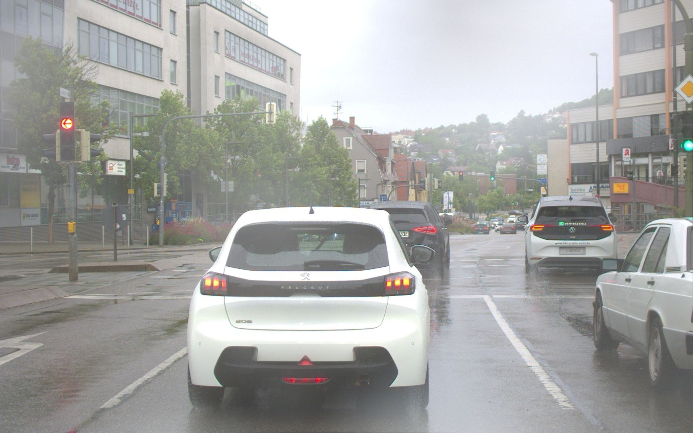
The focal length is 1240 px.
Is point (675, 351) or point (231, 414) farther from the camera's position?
point (675, 351)

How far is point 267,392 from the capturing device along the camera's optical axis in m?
7.96

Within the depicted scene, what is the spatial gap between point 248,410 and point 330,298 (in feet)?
2.91

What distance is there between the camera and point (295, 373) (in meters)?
7.89

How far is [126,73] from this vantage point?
7642cm

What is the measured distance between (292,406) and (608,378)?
3.69m

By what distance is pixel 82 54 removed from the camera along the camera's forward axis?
59214mm

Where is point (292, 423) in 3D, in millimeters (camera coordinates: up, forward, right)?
(-1335, 7852, -331)

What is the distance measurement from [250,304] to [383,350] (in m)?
0.91

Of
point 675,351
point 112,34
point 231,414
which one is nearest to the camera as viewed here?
point 231,414

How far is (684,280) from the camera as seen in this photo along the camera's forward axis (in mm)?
9202

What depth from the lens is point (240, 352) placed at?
7.90m

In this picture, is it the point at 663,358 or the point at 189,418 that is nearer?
the point at 189,418

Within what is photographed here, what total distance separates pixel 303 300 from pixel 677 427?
2742 millimetres

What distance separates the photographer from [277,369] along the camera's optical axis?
7.91m

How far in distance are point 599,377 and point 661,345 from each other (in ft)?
2.92

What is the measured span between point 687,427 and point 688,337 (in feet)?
2.27

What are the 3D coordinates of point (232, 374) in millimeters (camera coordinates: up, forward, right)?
(-1043, 7990, -722)

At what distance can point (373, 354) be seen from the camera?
791cm

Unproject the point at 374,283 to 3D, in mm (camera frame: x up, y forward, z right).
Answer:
(-465, 8066, 199)

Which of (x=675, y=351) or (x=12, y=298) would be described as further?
(x=12, y=298)

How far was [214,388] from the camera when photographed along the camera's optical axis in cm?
803

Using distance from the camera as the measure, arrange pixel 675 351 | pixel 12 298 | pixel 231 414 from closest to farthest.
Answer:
1. pixel 231 414
2. pixel 675 351
3. pixel 12 298
